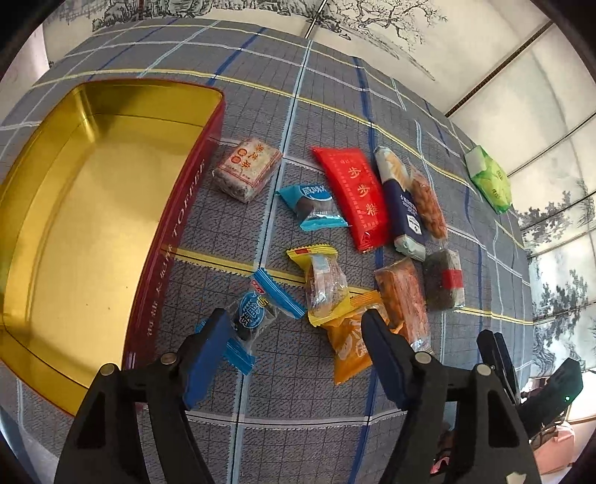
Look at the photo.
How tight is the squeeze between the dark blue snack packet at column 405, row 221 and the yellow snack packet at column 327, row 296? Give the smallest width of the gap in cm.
6.2

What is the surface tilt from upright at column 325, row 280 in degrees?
77

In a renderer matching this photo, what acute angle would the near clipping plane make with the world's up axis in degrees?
63

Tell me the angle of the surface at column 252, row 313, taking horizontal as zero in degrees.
18

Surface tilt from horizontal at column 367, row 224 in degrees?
8

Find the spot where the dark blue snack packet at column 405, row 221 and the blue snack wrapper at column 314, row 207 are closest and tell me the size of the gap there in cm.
5.3

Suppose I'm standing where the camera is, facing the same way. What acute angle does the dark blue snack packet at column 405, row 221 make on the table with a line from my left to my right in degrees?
80

